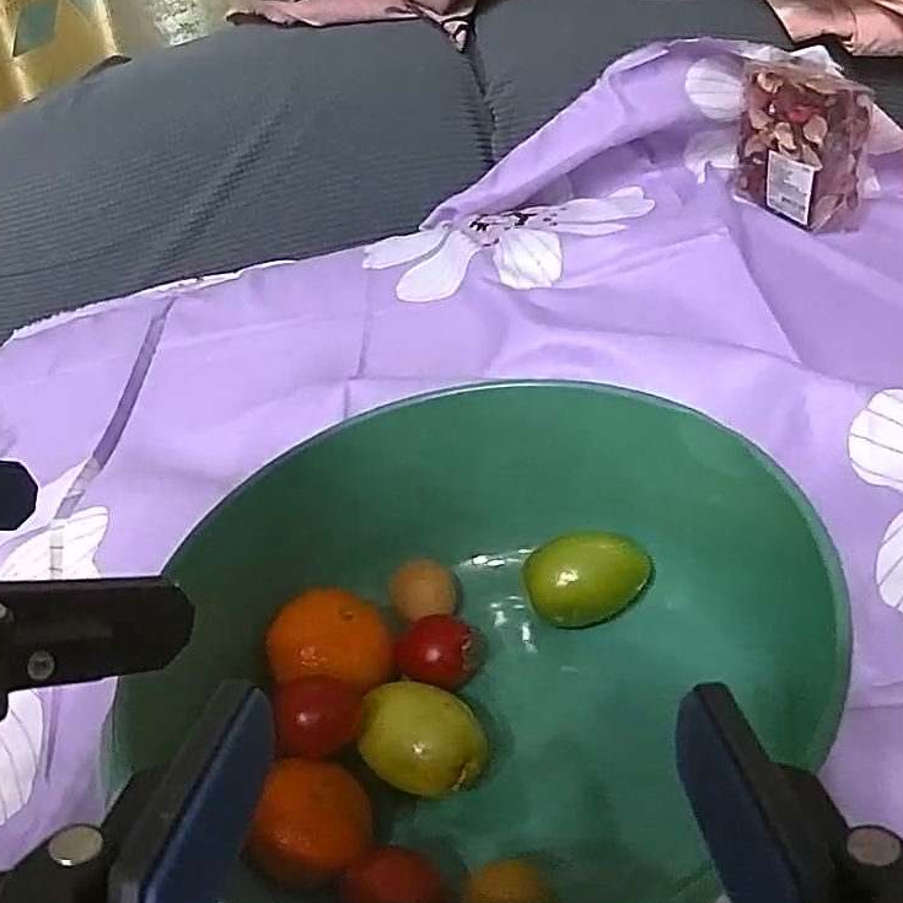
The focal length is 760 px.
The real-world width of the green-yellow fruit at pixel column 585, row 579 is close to 4.5 cm.
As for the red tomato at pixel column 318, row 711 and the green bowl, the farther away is the green bowl.
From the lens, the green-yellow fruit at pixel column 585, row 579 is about 26.1 cm away.
